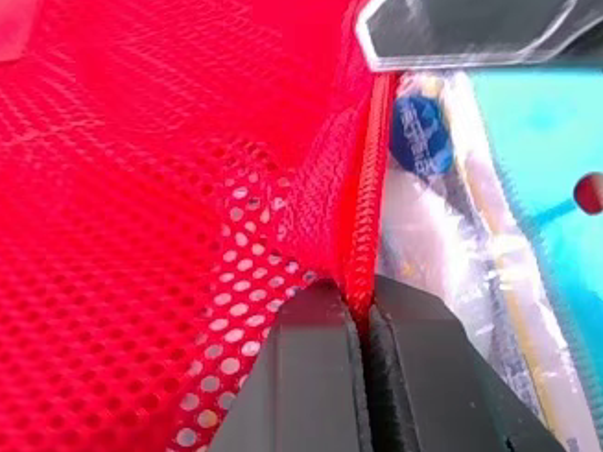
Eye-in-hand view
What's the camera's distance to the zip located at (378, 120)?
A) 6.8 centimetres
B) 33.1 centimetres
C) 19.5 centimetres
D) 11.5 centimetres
D
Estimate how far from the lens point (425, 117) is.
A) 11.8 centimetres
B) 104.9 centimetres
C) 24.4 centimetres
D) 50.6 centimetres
A
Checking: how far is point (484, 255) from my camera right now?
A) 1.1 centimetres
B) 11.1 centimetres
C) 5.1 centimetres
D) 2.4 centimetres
B
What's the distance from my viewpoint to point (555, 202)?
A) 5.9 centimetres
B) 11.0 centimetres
B
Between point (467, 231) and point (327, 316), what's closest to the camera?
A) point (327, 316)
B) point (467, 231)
A
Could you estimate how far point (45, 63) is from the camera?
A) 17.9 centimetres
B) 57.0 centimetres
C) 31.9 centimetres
A
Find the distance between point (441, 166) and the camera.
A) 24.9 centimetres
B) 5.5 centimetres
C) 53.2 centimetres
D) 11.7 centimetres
D
